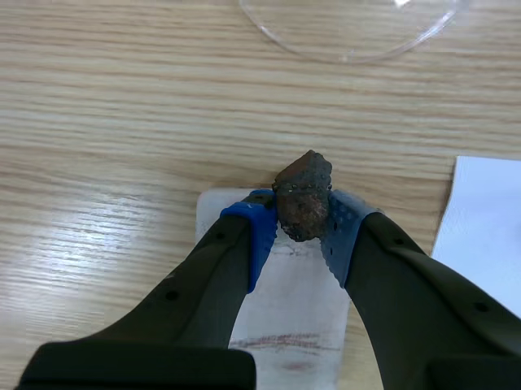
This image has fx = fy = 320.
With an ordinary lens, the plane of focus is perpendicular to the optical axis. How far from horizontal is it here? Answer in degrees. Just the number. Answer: 18
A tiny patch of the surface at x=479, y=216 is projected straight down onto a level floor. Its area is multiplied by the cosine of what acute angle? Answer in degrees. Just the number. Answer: 0
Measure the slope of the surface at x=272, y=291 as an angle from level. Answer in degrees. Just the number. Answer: 0
